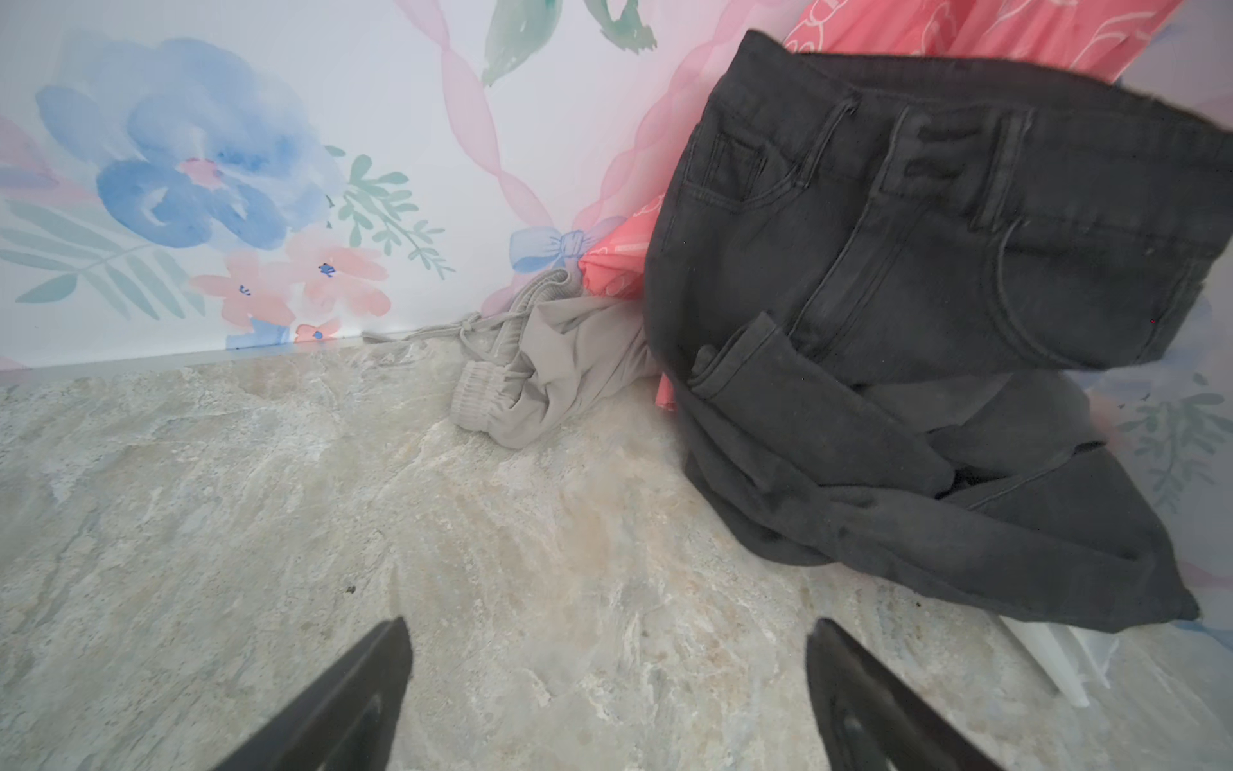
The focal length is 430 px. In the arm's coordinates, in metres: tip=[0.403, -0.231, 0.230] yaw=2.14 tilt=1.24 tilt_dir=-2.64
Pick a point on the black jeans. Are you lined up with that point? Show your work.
Black jeans: pixel (931, 231)
Where the gripper would land if lowered straight down: (530, 770)
Gap right in the image ~ 0.164 m
Gap up in the image ~ 0.178 m
Image right, in the arm's axes = (cos(yaw), sin(yaw)) = (cos(2.14), sin(2.14)) = (-0.539, 0.842)
Image up, in the arm's axes = (-sin(yaw), cos(yaw)) = (-0.842, -0.539)
Move = gap right * image right + gap up * image up = 0.164 * (-0.539, 0.842) + 0.178 * (-0.842, -0.539) = (-0.238, 0.042) m
New position = tip + move = (0.403, -0.231) + (-0.238, 0.042) = (0.165, -0.189) m
Distance to move = sqrt((-0.238)**2 + 0.042**2) = 0.242 m
Lined up (within 0.02 m)? 0.242 >= 0.02, so no
